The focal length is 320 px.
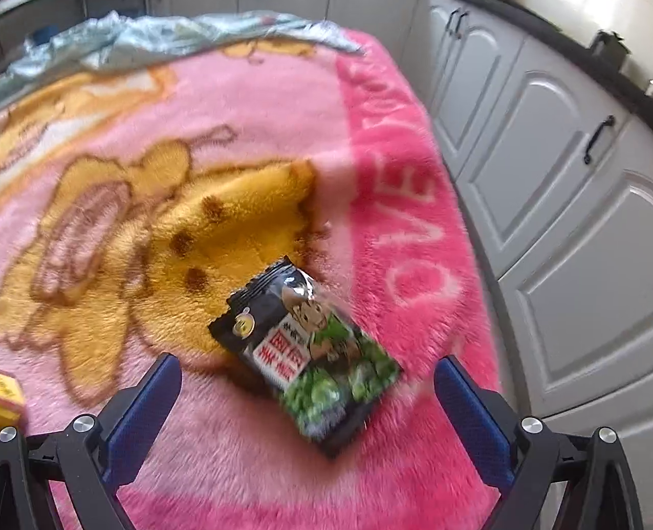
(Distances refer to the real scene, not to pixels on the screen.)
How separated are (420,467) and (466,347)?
6.7cm

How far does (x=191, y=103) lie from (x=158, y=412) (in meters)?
0.259

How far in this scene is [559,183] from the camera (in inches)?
21.67

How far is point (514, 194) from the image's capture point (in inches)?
28.28

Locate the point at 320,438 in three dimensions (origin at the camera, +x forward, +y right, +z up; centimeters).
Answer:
(11.0, -0.2, -6.8)

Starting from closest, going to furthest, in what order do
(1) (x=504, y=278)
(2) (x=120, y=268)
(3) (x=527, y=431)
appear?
(3) (x=527, y=431), (2) (x=120, y=268), (1) (x=504, y=278)

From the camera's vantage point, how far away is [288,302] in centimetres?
13.0

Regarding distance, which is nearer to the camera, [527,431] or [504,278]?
[527,431]

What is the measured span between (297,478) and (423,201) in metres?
0.183

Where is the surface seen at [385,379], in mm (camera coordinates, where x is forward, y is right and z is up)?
(127, 26, -49)

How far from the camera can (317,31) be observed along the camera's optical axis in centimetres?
41.7

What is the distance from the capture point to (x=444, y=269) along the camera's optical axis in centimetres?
17.4

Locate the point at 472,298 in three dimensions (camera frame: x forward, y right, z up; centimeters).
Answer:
(16.6, 8.4, -1.9)

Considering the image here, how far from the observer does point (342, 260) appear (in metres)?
0.169

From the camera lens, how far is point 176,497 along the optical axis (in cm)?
9.1

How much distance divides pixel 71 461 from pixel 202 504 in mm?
70

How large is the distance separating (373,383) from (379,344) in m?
0.024

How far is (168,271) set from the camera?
147 mm

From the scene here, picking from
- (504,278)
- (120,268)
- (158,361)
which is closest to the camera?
(158,361)

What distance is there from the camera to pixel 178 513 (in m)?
0.086

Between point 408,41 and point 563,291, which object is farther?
point 408,41

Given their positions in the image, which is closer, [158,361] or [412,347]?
[158,361]

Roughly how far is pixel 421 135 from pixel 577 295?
1.799 ft
